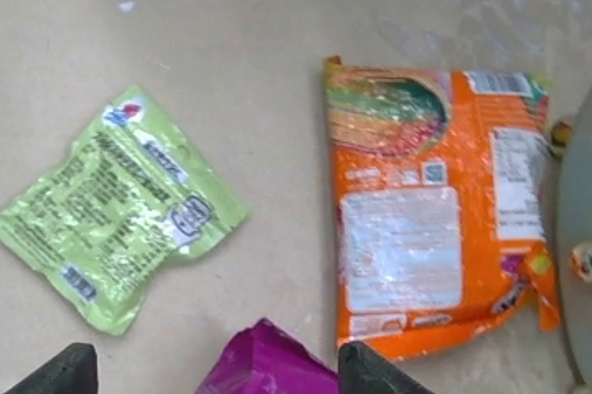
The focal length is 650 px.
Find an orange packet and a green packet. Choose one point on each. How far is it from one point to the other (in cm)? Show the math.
Orange packet: pixel (439, 152), depth ≈ 33.3 cm
Green packet: pixel (136, 203), depth ≈ 32.6 cm
Offset across the image ≈ 15.8 cm
Depth offset = 33.3 - 32.6 = 0.7 cm
Total distance = sqrt(offset across the image^2 + depth offset^2) = sqrt(15.8^2 + 0.7^2) = 15.8 cm
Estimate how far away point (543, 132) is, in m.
0.350
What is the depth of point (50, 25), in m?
0.336
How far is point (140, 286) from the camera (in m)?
0.323
